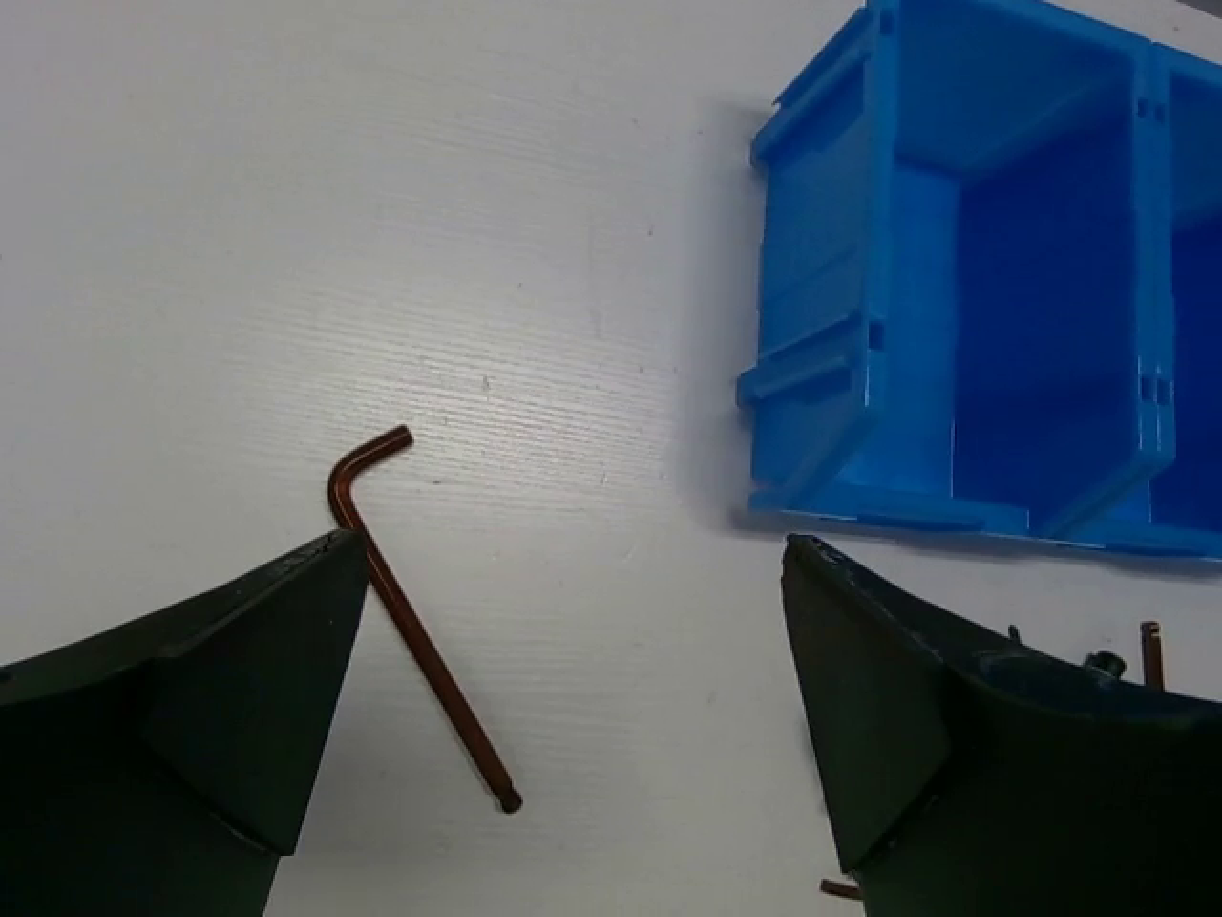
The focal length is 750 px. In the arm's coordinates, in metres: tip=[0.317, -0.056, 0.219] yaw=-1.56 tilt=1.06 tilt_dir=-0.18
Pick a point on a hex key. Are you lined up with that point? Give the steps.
Hex key: pixel (392, 440)
Going straight down, the gripper lands at: (444, 565)
Error right in the image ≈ -0.025 m
Error up in the image ≈ 0.055 m
Image right, in the arm's axes = (cos(yaw), sin(yaw)) = (cos(-1.56), sin(-1.56)) = (0.011, -1.000)
Image up, in the arm's axes = (-sin(yaw), cos(yaw)) = (1.000, 0.011)
Move = error right × image right + error up × image up = -0.025 × (0.011, -1.000) + 0.055 × (1.000, 0.011) = (0.055, 0.026) m
Goal = tip + move = (0.317, -0.056) + (0.055, 0.026) = (0.372, -0.030) m
Length of the move = √(0.055² + 0.026²) = 0.061 m
Lined up (within 0.02 m)? 0.061 ≥ 0.02, so no
